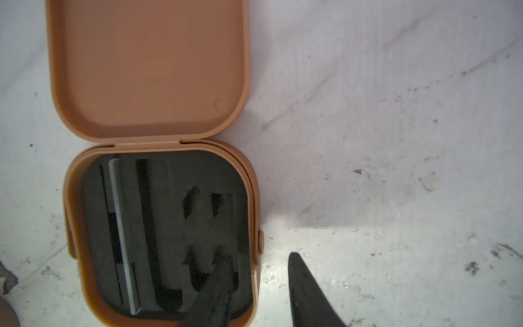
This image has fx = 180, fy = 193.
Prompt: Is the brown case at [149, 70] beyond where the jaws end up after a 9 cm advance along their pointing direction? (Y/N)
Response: N

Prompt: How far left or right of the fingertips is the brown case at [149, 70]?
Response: 6.0 cm left

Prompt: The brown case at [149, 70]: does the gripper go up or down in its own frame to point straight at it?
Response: up

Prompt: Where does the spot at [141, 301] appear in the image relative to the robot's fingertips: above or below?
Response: below

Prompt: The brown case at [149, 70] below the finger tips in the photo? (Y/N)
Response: N

